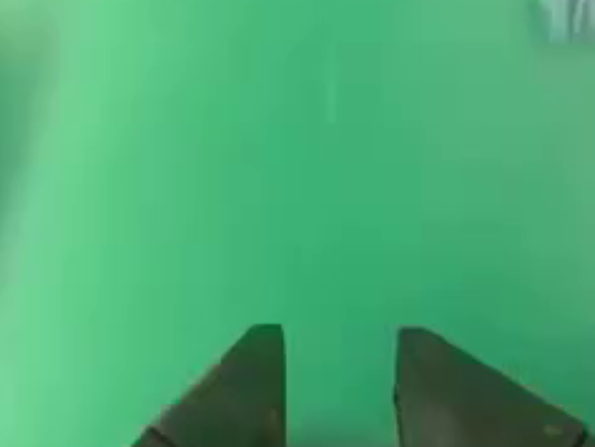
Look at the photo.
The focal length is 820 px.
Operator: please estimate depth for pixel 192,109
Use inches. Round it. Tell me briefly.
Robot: Looking through the camera, pixel 192,109 is about 11 inches away.
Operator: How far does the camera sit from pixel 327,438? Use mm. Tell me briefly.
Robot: The depth of pixel 327,438 is 253 millimeters.
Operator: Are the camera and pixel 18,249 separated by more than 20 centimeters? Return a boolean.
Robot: True
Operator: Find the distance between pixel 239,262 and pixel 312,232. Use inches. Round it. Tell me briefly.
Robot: In the real scene, pixel 239,262 and pixel 312,232 are separated by 1 inch, point to point.
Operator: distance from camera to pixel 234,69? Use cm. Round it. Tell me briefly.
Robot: The distance between the lens and pixel 234,69 is 27 centimeters.
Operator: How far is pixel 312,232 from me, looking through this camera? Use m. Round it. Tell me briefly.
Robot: In this image, the depth of pixel 312,232 is roughly 0.26 meters.
